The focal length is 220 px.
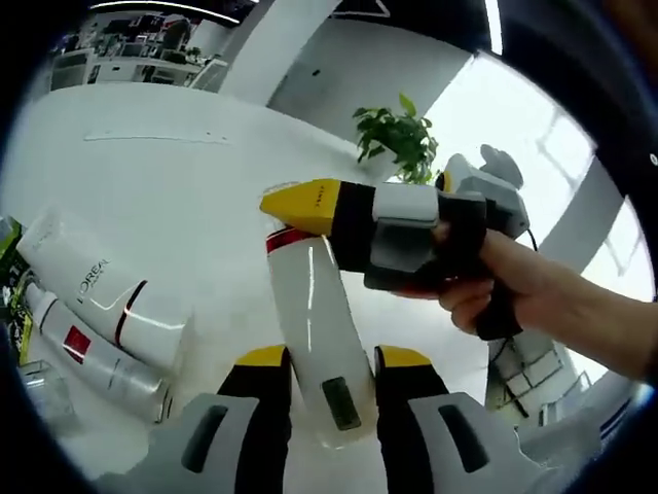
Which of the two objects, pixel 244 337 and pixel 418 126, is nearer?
pixel 244 337

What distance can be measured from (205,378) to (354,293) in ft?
0.551

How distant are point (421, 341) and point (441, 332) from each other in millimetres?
62

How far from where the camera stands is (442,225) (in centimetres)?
9.9

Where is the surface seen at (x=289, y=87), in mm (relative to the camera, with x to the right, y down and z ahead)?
(-689, -2443, 2656)

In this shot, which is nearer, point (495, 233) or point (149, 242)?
point (495, 233)

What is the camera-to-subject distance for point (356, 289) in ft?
0.776

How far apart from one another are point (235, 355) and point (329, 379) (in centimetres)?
6.8

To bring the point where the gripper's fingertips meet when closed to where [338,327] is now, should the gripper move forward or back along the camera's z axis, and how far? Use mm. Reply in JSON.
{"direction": "back", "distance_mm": 27}

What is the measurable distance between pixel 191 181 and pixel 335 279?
214 mm

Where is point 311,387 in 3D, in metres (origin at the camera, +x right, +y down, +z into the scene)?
(-0.011, 0.065, 0.085)

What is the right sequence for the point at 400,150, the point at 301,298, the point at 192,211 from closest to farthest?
the point at 301,298 → the point at 192,211 → the point at 400,150

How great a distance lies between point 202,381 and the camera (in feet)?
0.294

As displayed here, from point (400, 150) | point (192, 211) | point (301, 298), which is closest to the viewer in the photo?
point (301, 298)

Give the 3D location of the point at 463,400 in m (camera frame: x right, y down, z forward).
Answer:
(0.044, 0.053, 0.051)

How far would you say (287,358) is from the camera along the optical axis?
0.300 ft

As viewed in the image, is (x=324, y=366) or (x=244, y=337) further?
(x=244, y=337)

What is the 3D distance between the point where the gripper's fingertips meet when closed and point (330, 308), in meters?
0.032

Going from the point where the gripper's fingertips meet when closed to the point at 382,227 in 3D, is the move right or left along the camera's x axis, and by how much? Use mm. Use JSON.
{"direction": "right", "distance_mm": 26}

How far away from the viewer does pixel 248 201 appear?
242 millimetres

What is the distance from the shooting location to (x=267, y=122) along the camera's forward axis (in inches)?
24.31

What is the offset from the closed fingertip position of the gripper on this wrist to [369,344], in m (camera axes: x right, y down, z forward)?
(0.035, 0.039, 0.061)

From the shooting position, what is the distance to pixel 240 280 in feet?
0.523

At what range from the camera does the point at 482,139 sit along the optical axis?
5.347ft

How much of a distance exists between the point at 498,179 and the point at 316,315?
0.492 feet

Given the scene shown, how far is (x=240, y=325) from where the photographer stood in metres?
0.132

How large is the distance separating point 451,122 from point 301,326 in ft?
8.152
